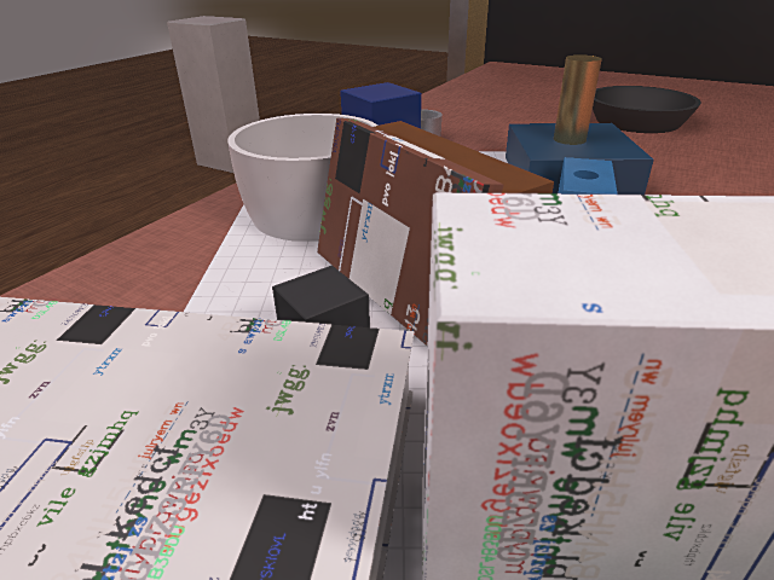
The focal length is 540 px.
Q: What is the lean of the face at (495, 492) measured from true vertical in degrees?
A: 0
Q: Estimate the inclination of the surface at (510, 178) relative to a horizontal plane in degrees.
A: 0
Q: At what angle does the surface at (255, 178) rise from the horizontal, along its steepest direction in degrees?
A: 88
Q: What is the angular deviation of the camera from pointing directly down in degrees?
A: 57
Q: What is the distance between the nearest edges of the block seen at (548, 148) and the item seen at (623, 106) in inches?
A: 3.2
